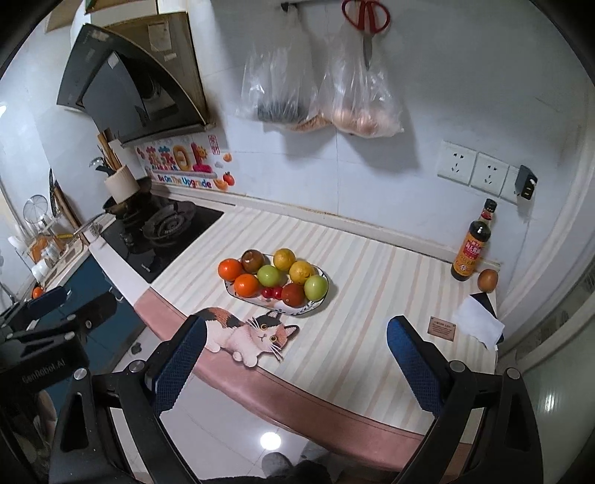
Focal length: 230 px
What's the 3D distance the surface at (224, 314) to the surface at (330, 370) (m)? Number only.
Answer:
0.295
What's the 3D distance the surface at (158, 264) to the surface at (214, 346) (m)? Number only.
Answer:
0.404
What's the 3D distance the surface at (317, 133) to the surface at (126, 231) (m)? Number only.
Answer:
0.972
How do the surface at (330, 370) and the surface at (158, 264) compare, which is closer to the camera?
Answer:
surface at (330, 370)
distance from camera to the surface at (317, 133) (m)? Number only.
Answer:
0.550
